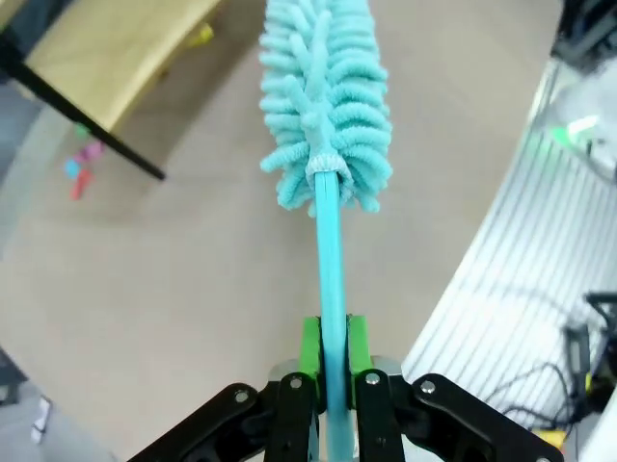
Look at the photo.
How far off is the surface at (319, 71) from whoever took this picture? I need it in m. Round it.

0.14 m

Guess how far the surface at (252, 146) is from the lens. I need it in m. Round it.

0.44 m

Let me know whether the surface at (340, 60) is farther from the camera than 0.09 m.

yes

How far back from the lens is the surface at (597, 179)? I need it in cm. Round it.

61 cm

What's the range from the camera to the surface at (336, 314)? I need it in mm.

129 mm

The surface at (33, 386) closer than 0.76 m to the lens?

no

